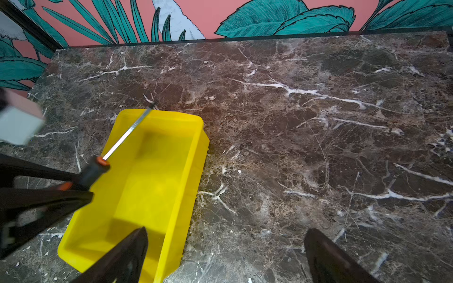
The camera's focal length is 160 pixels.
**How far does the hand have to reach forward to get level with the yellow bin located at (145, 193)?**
Roughly 7.0 inches ahead of the tips.

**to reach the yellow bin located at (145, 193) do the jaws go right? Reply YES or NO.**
NO

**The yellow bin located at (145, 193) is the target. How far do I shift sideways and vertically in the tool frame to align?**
Shift 6.0 inches left and 5.3 inches down.

